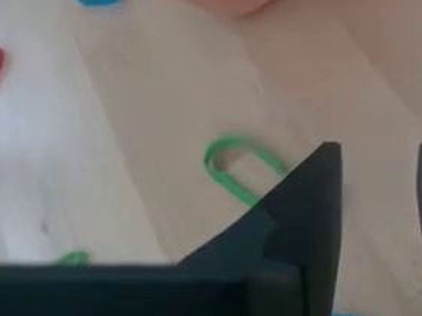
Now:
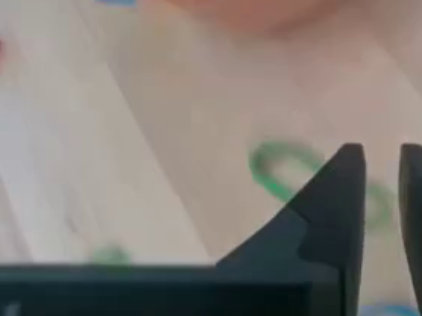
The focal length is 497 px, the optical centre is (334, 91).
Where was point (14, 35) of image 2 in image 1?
[15, 48]
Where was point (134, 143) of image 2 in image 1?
[105, 144]
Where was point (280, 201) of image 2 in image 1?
[235, 198]
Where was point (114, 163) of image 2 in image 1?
[87, 164]
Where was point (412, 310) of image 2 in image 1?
out of view
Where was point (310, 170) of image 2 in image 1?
[267, 164]
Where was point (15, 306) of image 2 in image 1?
on the gripper
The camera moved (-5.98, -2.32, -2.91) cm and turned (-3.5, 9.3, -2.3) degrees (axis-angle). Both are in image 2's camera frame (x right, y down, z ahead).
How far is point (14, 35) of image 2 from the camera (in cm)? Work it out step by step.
Match in image 1: (15, 48)
Lens distortion: too large to triangulate
Estimated depth: about 33.0 cm
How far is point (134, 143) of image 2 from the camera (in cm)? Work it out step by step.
Match in image 1: (105, 144)
Lens distortion: small
With the camera's turn undone = (105, 144) rotated by (3.5, -9.3, 2.3) degrees = (-2, 105)
Disparity in x = -2 - 134 = -136 px
Pixels from centre = -2 - 334 = -336 px
Depth = (focal length * move right - pixels from centre * move ahead) / disparity = (497 * (-5.98) - (-336) * (-2.91)) / (-136) = (-2972.06 - 977.76) / (-136) = -3949.82 / (-136) = 29.0 cm
